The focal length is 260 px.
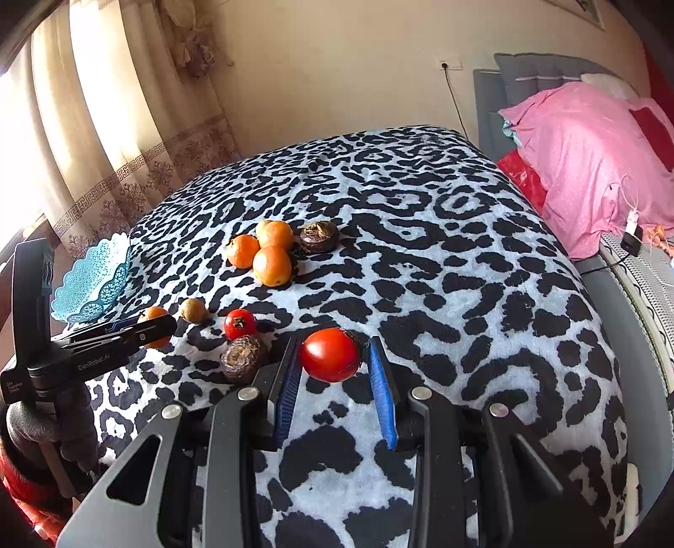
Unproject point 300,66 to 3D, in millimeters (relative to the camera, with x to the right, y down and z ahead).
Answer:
(-217, -1331, 1224)

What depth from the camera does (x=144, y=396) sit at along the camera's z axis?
0.18 metres

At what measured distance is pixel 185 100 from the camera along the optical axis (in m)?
1.05

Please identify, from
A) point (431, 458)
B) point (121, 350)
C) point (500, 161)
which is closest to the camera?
point (431, 458)

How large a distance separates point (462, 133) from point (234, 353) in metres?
1.82

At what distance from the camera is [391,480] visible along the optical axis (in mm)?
111

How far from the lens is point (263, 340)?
21.1 centimetres

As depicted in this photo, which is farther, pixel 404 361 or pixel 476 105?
pixel 476 105

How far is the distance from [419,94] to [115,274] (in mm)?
1751

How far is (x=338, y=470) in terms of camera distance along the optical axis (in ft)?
0.40

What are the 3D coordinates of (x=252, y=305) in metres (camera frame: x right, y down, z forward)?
(-0.080, 0.027, 0.241)

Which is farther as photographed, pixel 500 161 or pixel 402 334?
pixel 500 161

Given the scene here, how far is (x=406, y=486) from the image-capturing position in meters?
0.10

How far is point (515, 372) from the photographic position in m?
0.13

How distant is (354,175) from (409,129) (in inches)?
9.80

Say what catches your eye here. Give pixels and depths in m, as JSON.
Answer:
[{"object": "bigger red tomato", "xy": [331, 354], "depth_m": 0.106}]

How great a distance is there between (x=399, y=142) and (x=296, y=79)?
136.6cm

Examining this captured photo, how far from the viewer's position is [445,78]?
1.17 metres
